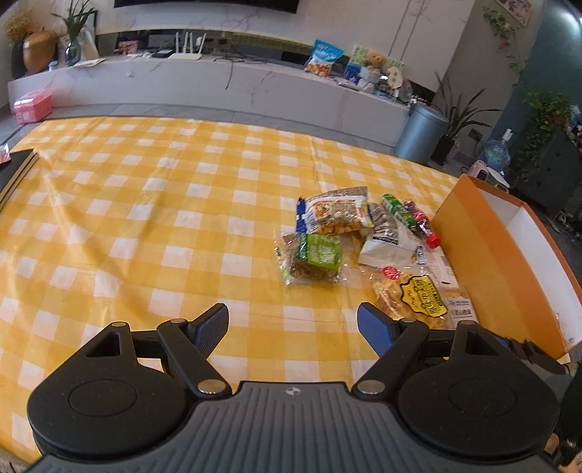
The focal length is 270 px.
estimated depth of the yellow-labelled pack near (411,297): 25.5 centimeters
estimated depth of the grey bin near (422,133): 138.6 centimeters
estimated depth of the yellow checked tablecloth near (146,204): 28.6 centimeters
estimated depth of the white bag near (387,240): 30.2 centimeters
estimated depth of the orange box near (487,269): 27.7 centimeters
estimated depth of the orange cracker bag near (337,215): 29.6 centimeters
